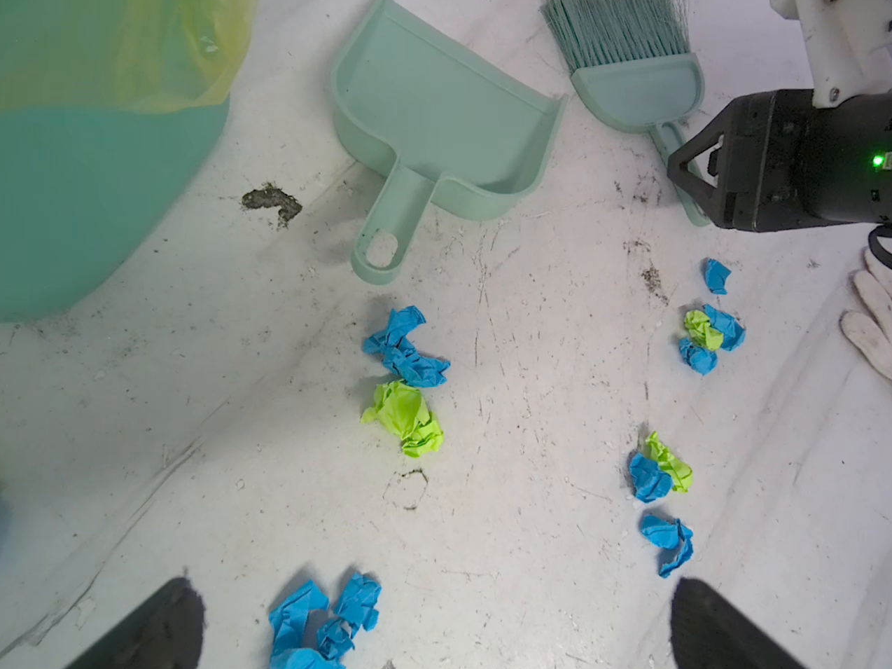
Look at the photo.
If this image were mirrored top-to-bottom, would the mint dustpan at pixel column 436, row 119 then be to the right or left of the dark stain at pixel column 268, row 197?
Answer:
right
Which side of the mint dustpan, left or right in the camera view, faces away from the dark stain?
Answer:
right
